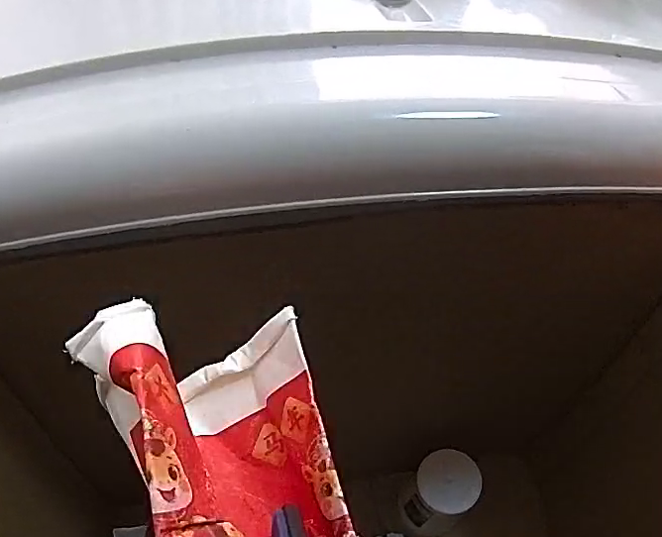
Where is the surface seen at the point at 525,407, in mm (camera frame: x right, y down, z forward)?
(136, 90, 399)

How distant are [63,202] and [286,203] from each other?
2.63 inches

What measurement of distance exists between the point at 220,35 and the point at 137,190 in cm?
8.7

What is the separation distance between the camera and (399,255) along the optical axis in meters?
0.243

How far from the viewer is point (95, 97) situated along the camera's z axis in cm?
19.6

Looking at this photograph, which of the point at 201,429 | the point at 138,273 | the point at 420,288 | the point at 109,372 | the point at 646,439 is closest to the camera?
the point at 109,372

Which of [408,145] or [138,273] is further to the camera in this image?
[138,273]

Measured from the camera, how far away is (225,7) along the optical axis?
240mm

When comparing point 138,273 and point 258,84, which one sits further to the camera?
point 138,273

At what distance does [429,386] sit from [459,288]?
0.095 m

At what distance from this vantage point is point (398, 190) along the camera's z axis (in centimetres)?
18.9

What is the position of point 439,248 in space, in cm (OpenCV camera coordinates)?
(4.4, -0.9, 24.5)

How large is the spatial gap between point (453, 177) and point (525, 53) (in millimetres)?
82

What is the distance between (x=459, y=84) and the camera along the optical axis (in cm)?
20.0

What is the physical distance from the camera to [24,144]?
16.9 cm

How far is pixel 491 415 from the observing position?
1.305ft

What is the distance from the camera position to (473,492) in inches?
15.40

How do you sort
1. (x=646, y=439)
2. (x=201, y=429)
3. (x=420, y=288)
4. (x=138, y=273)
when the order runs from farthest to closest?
(x=646, y=439), (x=420, y=288), (x=138, y=273), (x=201, y=429)

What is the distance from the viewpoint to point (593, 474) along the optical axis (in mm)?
394

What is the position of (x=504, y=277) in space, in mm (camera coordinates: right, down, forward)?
(79, 2, 270)

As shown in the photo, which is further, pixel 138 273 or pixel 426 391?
pixel 426 391

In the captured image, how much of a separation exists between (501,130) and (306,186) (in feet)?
0.220

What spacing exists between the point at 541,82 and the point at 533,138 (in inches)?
1.33
